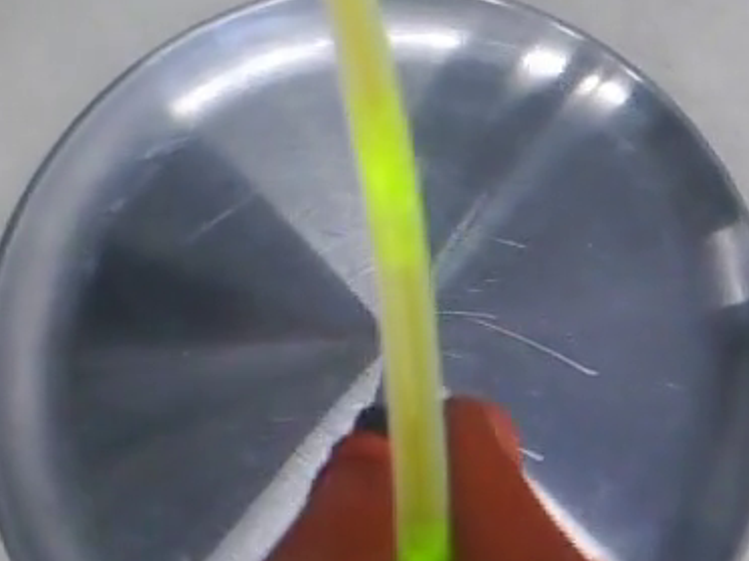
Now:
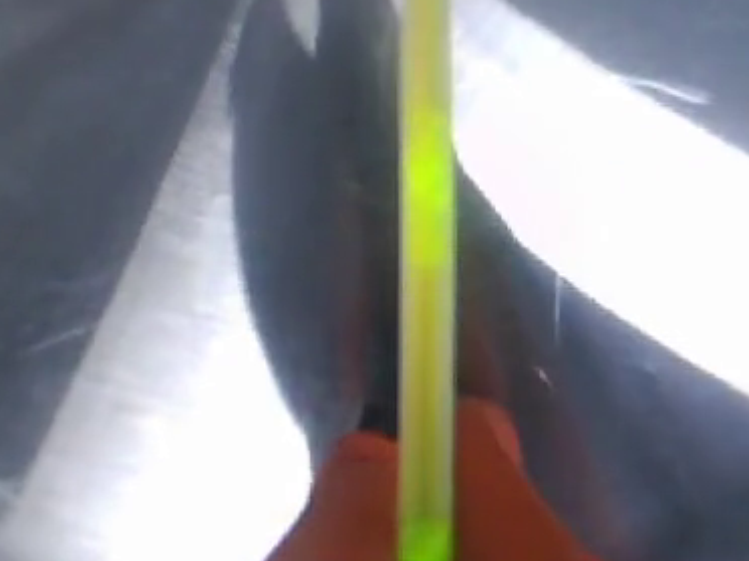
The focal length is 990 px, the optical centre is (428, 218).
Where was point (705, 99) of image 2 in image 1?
[540, 458]
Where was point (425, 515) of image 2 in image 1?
moved
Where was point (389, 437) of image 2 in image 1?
on the gripper
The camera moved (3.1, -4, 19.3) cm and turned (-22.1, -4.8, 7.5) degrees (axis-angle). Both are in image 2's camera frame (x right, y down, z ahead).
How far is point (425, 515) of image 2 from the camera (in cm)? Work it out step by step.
Same point in image 1: it moved, so can't triangulate
Depth ≈ 9.3 cm
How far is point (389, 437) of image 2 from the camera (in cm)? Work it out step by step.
Same point in image 1: it moves with the camera, so can't triangulate
Depth ≈ 10.5 cm
